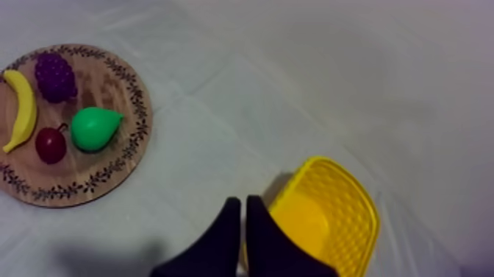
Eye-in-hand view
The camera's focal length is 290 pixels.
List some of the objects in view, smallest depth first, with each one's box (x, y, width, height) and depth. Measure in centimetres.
- yellow toy banana: [3, 70, 34, 83]; 31.0 cm
- red toy cherry: [35, 123, 33, 41]; 31.0 cm
- green toy pear: [71, 107, 53, 45]; 34.2 cm
- purple toy grapes: [35, 53, 42, 50]; 35.0 cm
- round wooden board: [0, 44, 152, 163]; 43.6 cm
- yellow plastic basket: [269, 157, 110, 120]; 50.9 cm

